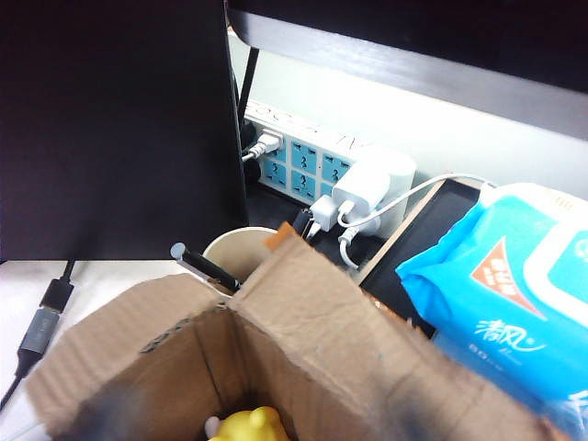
The distance between the lens and point (74, 251) is 0.395 metres.
Point (409, 142) has a depth from the camera of 0.439 metres.
Relative to the camera, point (241, 179) sits at a depth of 0.329 metres.
Point (479, 385) lies at roughly 0.193 metres from the camera.
When point (474, 396) and point (461, 186) are compared by camera distance, the farther is point (461, 186).
The estimated depth of point (155, 399) from the camera is 0.235 metres.
distance from point (74, 251) to point (479, 385) is roughly 0.360 metres
The vector from point (461, 186) to point (409, 142) has a length of 0.112 metres.
